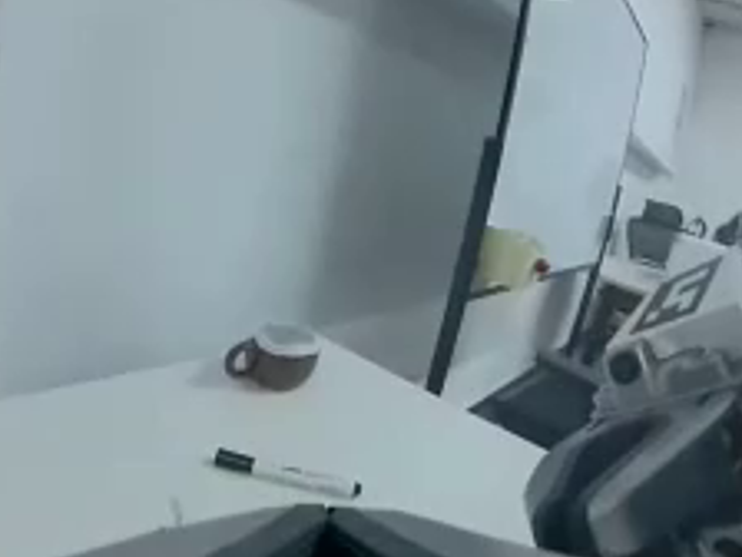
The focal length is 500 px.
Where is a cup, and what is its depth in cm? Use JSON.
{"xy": [276, 359], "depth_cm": 61.9}
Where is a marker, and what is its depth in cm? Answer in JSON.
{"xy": [289, 479], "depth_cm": 46.0}
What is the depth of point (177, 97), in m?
0.744
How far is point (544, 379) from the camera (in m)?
1.145
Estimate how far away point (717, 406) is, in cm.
18.1
